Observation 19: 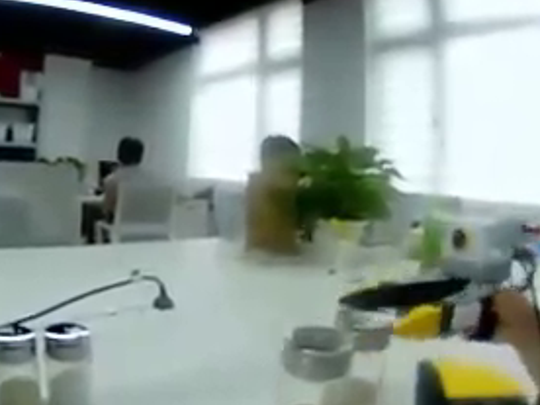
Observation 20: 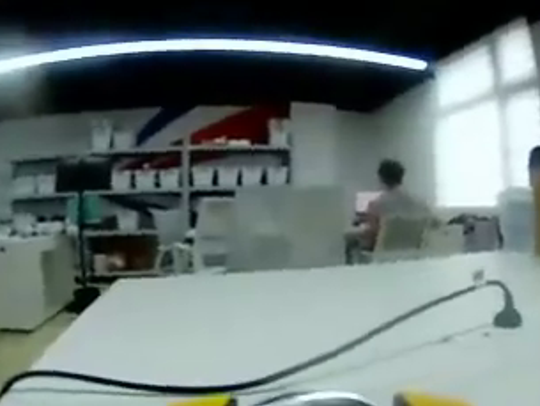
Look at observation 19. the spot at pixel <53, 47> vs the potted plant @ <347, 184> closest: the potted plant @ <347, 184>
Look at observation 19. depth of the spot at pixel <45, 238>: 146 cm
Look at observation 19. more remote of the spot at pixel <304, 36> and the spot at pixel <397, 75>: the spot at pixel <304, 36>
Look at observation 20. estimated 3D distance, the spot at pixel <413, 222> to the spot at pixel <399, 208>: 23 cm
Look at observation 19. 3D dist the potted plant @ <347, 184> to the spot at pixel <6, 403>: 101 cm
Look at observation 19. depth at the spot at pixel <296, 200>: 123 cm
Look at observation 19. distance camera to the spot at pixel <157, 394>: 40 cm
